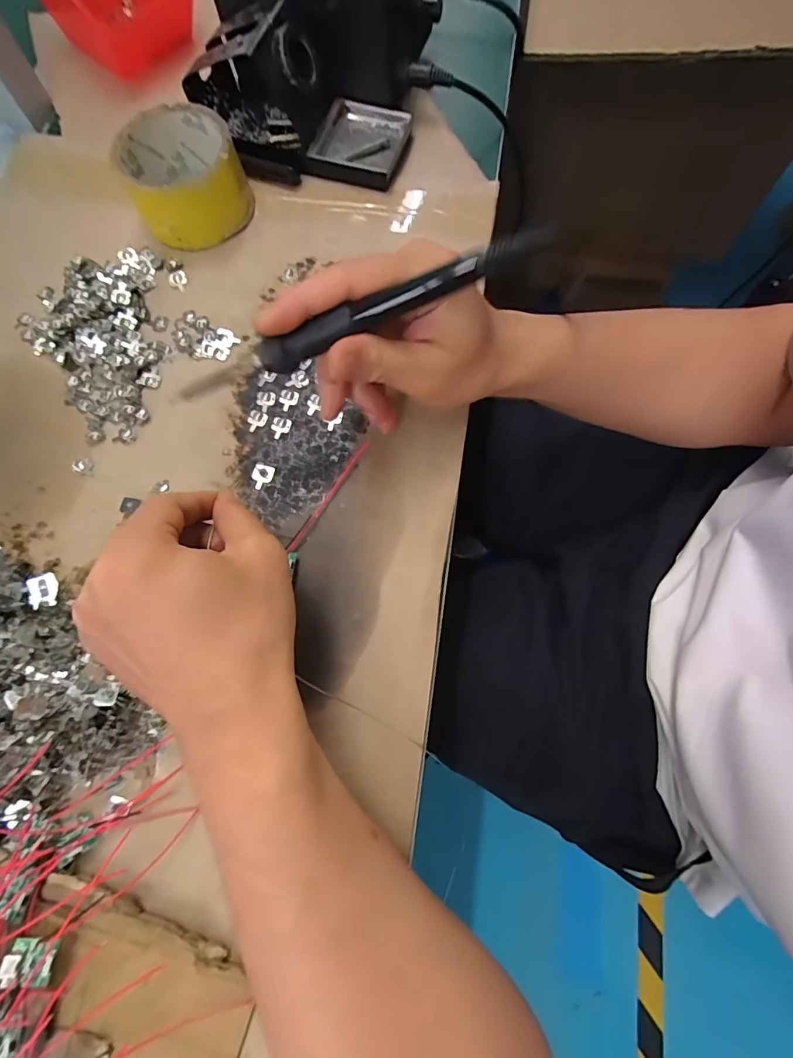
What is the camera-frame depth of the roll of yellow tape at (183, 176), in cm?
33.7
